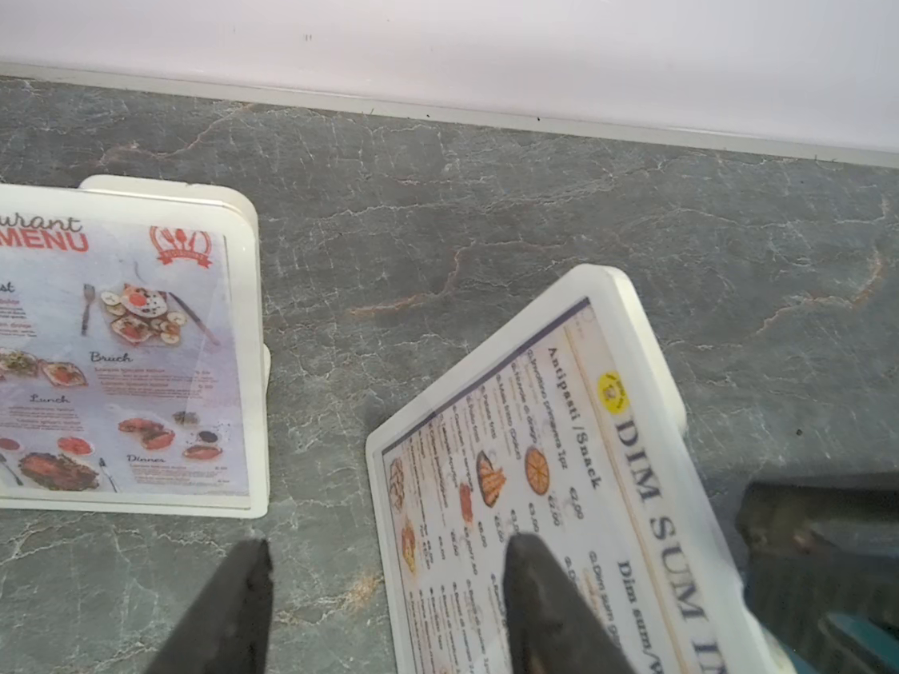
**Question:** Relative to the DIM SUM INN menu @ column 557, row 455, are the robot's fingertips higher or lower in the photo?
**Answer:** Lower.

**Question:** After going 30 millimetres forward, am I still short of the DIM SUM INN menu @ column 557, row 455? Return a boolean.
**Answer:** True

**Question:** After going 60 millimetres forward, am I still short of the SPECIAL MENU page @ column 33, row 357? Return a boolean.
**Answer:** True

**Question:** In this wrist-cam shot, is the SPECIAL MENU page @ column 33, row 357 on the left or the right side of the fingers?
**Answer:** Left.

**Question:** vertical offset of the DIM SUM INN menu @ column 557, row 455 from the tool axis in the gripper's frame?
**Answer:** Down: 46 millimetres.

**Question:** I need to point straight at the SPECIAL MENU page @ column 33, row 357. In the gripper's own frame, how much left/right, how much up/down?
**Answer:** Left: 146 millimetres, then down: 49 millimetres.

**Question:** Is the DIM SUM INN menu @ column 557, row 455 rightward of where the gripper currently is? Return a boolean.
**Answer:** True

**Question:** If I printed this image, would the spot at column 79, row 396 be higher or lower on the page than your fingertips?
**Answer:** Higher.

